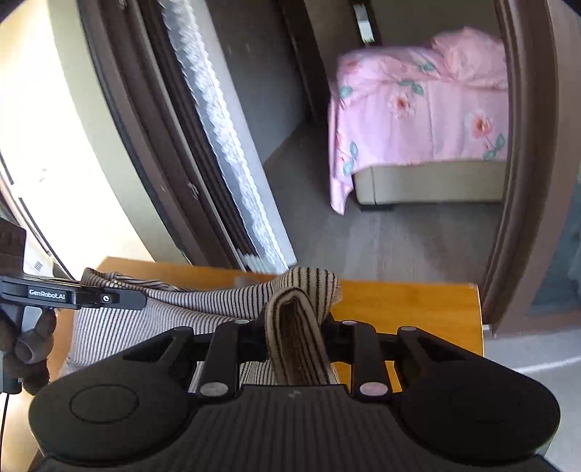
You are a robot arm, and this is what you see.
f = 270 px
**Question:** What's the depth of point (143, 183) in this frame, in centimetres? Digits only.
**Answer:** 55.1

**Question:** Taking depth into account, what's the distance between point (143, 183) and point (161, 39), in centimetres? Digits only.
**Answer:** 39.0

**Question:** Find the distance between point (280, 138) and point (358, 346). Use centimetres. Digits only.
**Answer:** 220.4

